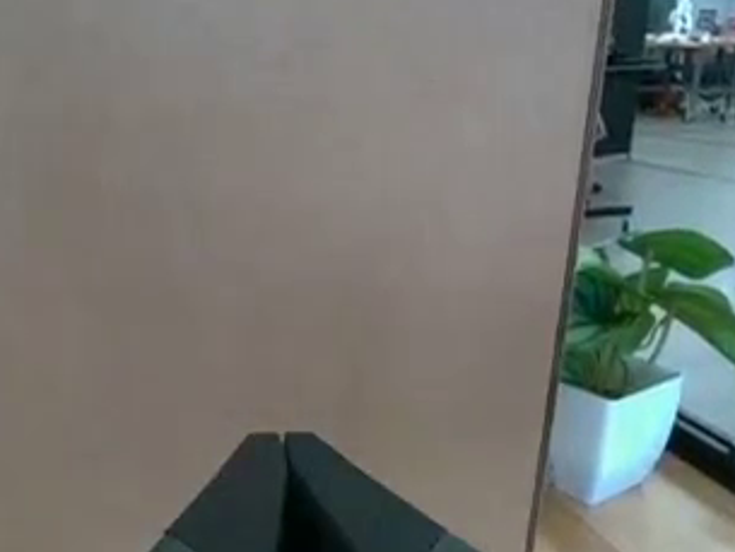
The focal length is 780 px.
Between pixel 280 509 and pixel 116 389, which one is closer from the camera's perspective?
pixel 280 509

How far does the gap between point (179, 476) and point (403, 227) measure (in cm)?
8.1

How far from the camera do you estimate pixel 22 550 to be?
0.173 metres

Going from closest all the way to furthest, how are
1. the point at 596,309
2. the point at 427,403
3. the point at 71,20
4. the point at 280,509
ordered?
the point at 280,509 → the point at 71,20 → the point at 427,403 → the point at 596,309

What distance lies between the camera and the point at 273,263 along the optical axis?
18.3 cm

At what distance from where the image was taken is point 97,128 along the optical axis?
161mm

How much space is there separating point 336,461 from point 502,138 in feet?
0.406

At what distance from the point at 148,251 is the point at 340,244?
46 mm

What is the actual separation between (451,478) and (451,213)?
0.072 m

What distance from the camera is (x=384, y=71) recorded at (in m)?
0.183

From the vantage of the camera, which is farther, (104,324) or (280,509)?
(104,324)

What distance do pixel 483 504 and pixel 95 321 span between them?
119 mm

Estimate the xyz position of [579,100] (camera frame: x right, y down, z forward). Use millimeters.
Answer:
(49, -42, 204)

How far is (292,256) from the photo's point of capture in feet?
0.604

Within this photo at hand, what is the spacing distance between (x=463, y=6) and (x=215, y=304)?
8.7 cm

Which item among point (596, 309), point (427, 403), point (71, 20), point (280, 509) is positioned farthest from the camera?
point (596, 309)

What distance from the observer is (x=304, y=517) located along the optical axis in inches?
3.27

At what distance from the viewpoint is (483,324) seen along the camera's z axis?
0.208 metres

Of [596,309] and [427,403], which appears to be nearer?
[427,403]

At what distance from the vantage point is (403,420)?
8.09 inches

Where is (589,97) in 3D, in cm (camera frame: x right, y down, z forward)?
(5.1, -4.2, 20.5)

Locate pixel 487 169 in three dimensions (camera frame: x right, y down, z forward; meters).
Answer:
(0.028, -0.025, 0.199)

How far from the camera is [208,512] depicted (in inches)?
2.91
